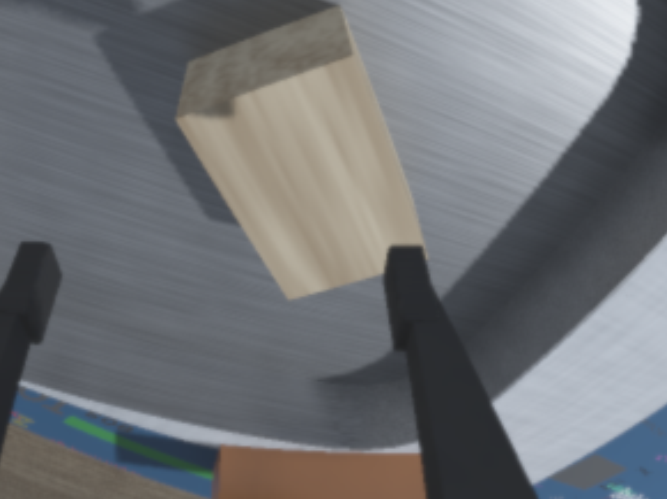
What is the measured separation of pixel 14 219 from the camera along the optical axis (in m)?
0.20

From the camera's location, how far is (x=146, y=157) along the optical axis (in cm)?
18.4

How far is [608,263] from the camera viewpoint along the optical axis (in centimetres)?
20.6

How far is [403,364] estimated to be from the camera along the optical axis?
28.0cm

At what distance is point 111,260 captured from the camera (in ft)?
0.71

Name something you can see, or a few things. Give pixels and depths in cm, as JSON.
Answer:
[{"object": "block", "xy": [302, 152], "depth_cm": 15.2}]

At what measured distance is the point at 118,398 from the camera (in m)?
0.23
